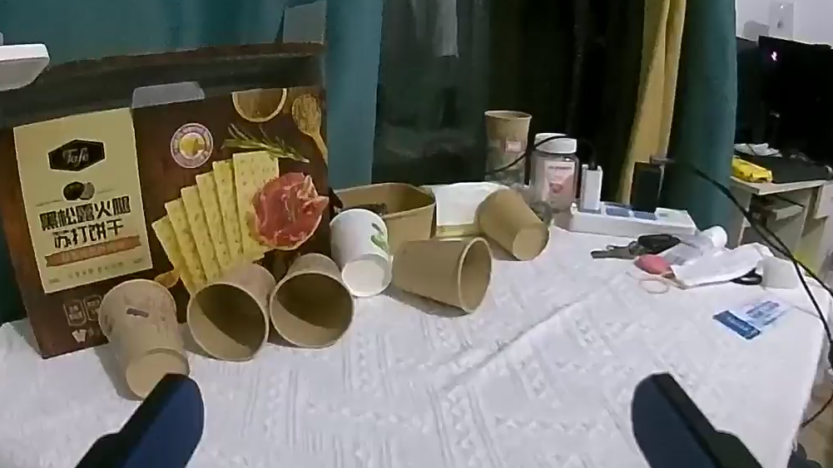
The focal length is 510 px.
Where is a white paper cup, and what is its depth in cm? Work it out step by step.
Location: (359, 234)
Edges: (355, 209), (367, 297)
Span in pixels = sqrt((367 - 355)^2 + (297 - 209)^2) = 89 px
True span: about 10.1 cm
Distance from the camera = focal length * true span / span in pixels = 510 * 10.1 / 89 = 57.9 cm
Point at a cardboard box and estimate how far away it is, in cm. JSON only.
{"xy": [118, 160], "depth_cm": 38.6}
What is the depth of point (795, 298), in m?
0.509
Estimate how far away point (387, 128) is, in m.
1.556
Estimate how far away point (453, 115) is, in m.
1.504
